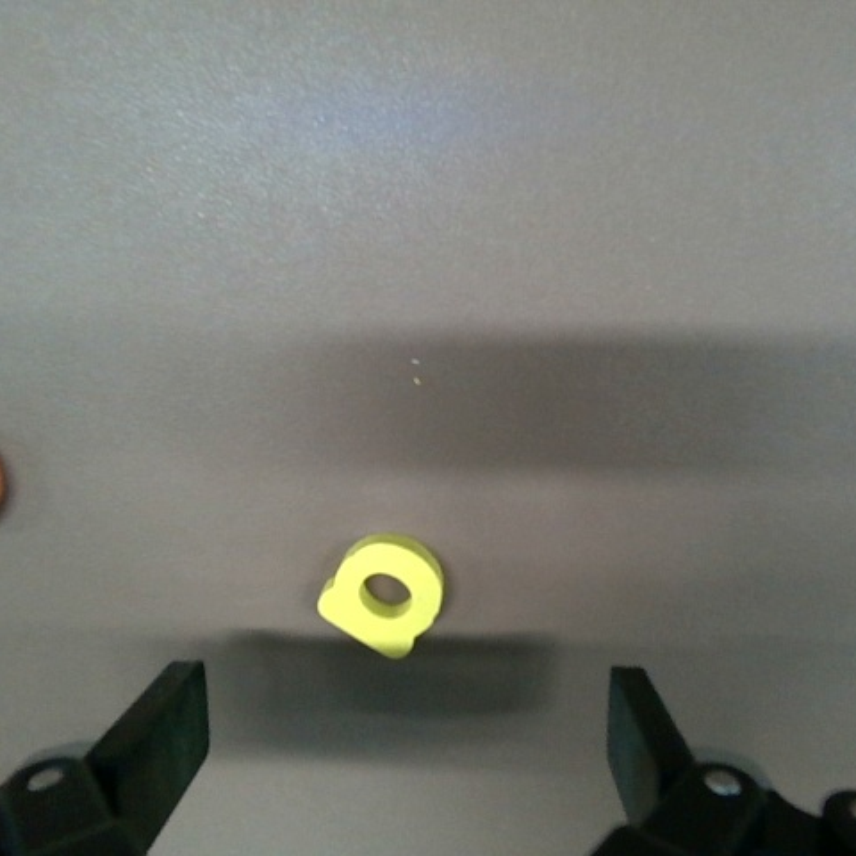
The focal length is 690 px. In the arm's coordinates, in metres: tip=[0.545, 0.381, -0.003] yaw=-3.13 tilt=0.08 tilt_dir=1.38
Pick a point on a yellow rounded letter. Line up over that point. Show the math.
Yellow rounded letter: at (353, 607)
Spot straight below the gripper: (414, 676)
Error right in the image ≈ -0.013 m
Error up in the image ≈ 0.022 m
Image right, in the arm's axes = (cos(yaw), sin(yaw)) = (cos(-3.13), sin(-3.13)) = (-1.000, -0.012)
Image up, in the arm's axes = (-sin(yaw), cos(yaw)) = (0.012, -1.000)
Move = error right × image right + error up × image up = -0.013 × (-1.000, -0.012) + 0.022 × (0.012, -1.000) = (0.013, -0.022) m
New position = tip + move = (0.545, 0.381) + (0.013, -0.022) = (0.558, 0.359) m
Length of the move = √(0.013² + (-0.022)²) = 0.026 m
Lined up before the move (within 0.02 m)? 0.026 ≥ 0.02, so no
